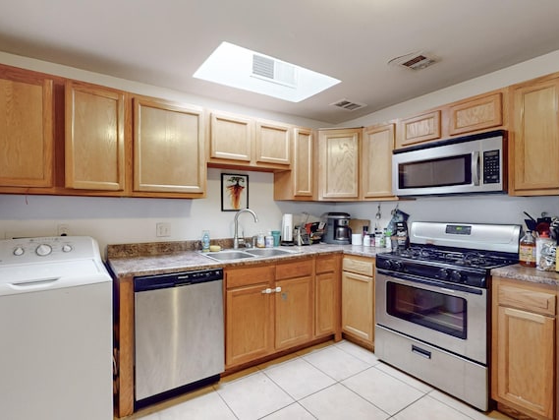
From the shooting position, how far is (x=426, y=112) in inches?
100

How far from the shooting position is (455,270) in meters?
2.02

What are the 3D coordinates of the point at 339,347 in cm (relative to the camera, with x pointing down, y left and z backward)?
(127, -56, -278)

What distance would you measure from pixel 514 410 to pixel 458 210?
1449 millimetres

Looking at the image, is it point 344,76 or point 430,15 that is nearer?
point 430,15

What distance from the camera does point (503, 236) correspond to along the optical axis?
226 centimetres

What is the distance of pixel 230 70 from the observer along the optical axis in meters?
2.57

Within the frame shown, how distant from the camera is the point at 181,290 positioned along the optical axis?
6.66 ft

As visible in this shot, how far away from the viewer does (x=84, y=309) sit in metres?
1.59

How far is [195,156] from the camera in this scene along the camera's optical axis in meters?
2.49

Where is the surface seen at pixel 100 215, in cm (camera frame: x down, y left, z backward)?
(5, 142, -239)

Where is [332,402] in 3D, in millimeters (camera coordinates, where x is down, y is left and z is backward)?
(1280, -353, -1994)

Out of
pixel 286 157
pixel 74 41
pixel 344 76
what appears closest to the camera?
pixel 74 41

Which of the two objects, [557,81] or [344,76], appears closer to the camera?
[557,81]

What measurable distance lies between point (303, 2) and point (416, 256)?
1.92 meters

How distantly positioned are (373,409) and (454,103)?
231cm

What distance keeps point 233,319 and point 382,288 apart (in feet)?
4.07

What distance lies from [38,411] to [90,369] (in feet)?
0.85

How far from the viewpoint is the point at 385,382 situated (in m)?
2.23

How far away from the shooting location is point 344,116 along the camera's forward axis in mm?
3541

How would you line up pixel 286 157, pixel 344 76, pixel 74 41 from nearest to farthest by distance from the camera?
pixel 74 41, pixel 344 76, pixel 286 157

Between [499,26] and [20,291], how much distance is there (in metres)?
2.97

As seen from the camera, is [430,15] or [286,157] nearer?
[430,15]
